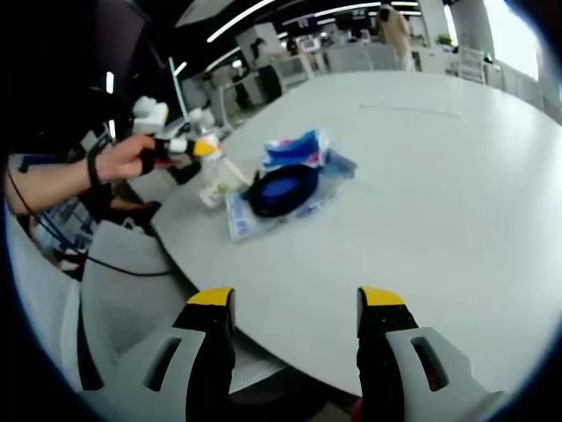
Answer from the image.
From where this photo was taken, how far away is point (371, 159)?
about 28.6 centimetres
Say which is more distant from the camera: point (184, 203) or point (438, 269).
point (184, 203)
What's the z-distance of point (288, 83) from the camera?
about 223.7 centimetres
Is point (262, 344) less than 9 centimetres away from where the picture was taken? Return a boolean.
false
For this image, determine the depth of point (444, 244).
about 15.3 centimetres
